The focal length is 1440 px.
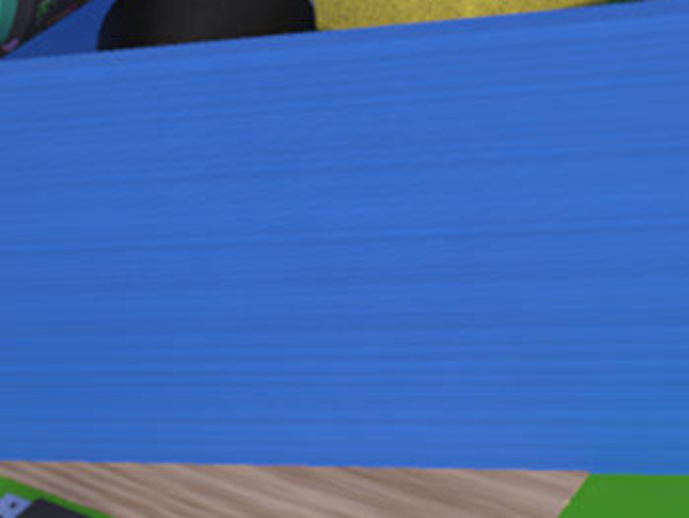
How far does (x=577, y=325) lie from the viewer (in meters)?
0.341

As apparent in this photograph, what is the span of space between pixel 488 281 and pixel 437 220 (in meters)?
0.020

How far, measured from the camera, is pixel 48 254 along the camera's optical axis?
366 millimetres

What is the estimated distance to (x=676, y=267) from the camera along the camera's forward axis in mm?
326

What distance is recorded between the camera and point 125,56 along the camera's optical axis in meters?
0.334

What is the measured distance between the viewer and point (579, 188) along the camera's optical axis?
0.321 m

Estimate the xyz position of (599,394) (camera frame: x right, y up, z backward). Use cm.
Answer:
(6.1, -3.3, -35.0)

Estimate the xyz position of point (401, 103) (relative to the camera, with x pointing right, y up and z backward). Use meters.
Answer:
(0.012, 0.034, -0.320)

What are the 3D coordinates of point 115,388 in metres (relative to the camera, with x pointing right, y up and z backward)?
(-0.062, -0.035, -0.386)

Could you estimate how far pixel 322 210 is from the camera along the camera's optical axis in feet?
1.114

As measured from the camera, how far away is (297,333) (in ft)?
1.185

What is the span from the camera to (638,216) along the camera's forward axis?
321mm

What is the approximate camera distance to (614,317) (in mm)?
337
